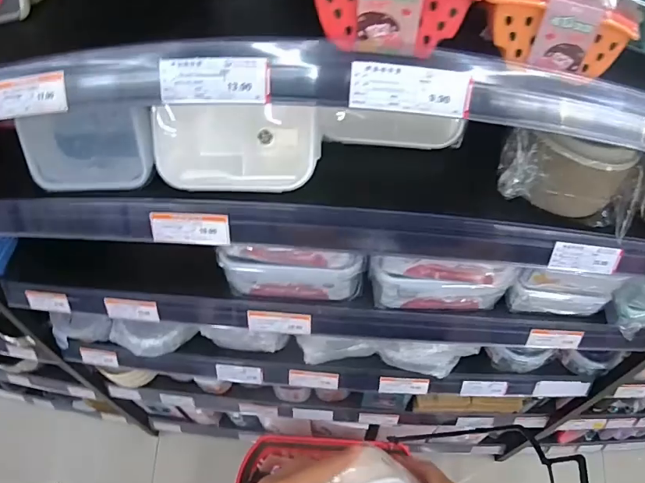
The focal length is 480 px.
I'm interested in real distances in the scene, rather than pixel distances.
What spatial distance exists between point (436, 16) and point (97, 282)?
843 millimetres

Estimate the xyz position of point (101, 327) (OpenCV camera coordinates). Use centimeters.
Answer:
(-44.9, 16.2, 88.4)

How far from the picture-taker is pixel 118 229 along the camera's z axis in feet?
1.79

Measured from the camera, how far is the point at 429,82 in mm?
355

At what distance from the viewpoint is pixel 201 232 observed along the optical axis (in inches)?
21.18

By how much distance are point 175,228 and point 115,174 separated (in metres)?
0.10

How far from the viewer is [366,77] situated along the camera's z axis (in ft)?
1.18

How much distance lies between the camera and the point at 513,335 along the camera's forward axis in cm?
69.0

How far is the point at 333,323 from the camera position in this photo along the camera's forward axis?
2.344 feet

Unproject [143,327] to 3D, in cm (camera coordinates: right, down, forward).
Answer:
(-35.1, 16.1, 87.7)

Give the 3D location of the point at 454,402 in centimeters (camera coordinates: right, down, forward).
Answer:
(30.0, 37.0, 102.7)

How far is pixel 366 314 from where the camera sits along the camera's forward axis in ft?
2.33

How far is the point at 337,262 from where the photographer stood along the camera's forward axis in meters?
0.62

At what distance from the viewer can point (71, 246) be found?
898mm
